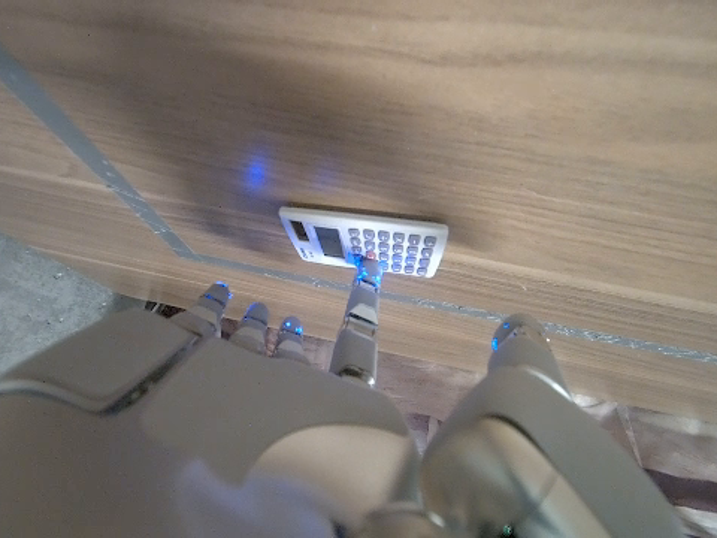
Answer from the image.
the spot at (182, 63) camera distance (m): 0.106
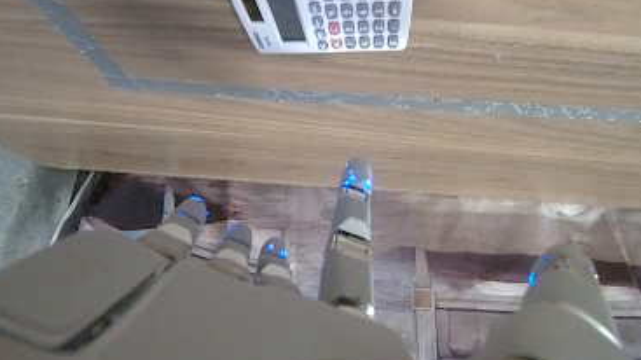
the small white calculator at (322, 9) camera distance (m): 0.189
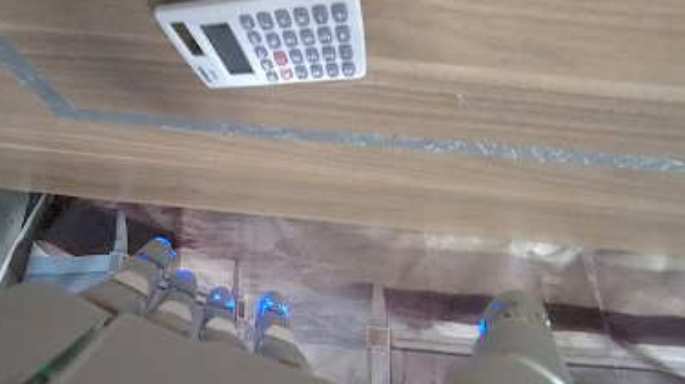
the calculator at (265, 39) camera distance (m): 0.183
